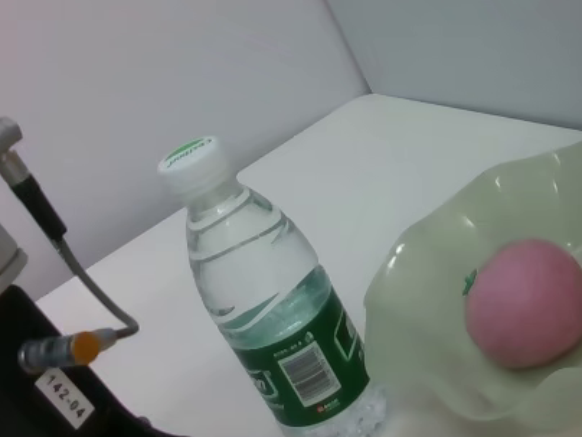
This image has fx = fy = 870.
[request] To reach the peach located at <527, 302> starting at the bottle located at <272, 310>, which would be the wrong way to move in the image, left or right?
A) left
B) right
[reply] A) left
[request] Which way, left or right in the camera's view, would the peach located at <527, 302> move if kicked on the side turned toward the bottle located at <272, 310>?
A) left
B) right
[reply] B) right
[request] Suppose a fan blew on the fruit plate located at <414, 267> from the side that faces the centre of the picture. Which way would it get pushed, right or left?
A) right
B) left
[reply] A) right
